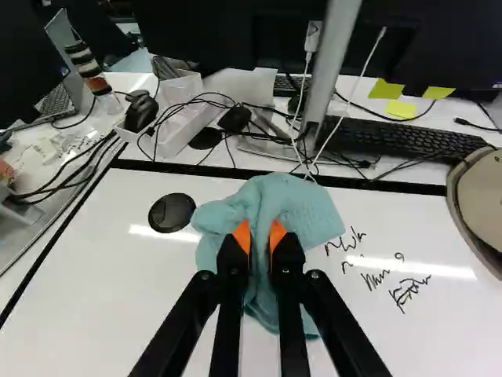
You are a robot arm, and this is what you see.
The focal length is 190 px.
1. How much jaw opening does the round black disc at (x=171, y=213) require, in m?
0.088
